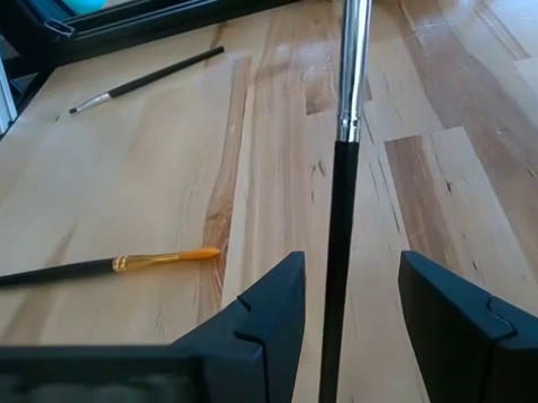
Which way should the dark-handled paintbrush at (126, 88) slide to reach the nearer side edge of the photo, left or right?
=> left
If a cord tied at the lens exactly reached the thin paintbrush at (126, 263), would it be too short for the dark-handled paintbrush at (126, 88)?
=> yes
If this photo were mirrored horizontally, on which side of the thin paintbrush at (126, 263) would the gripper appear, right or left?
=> left
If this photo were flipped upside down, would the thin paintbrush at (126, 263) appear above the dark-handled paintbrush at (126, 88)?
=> yes
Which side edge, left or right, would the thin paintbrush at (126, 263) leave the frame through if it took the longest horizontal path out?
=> right
